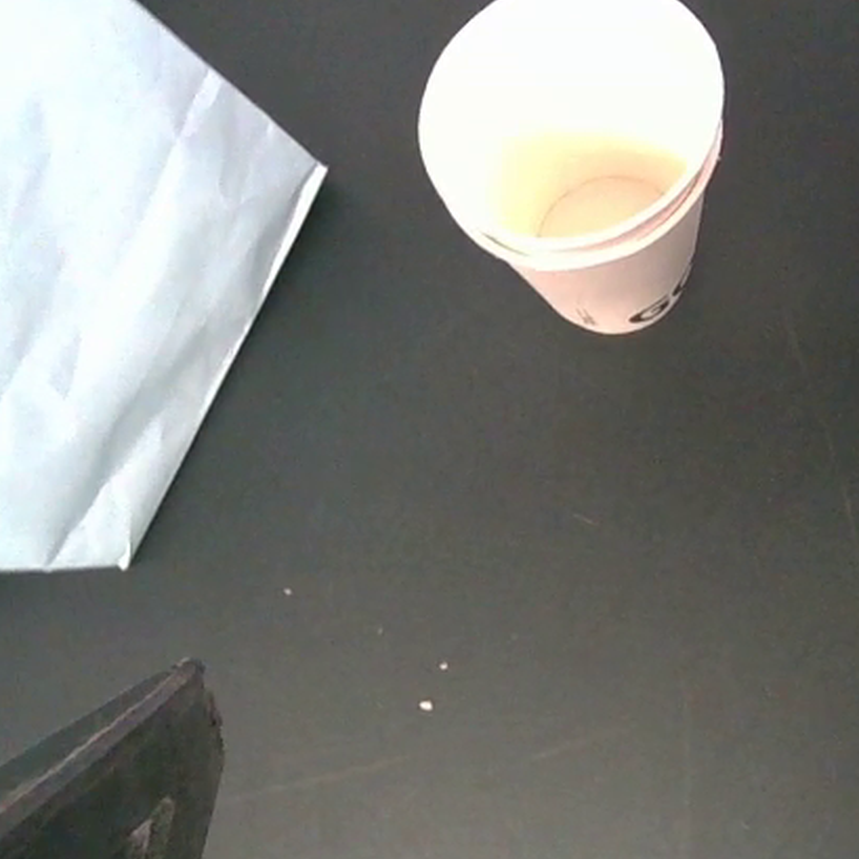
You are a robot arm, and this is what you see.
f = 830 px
Quick one: lateral offset from the jaws to the cup at (570, 112) in millimetres? Roughly is fine. Number only. Use signs: + is right. 8
find the forward offset of the cup at (570, 112) from the fingertips along the gripper's pointing direction
(Unit: millimetres) Roughly is fine. Number only. 244
Q: Based on the wrist camera image, which vertical direction must the end effector shift to point directly at the cup at (570, 112)? up
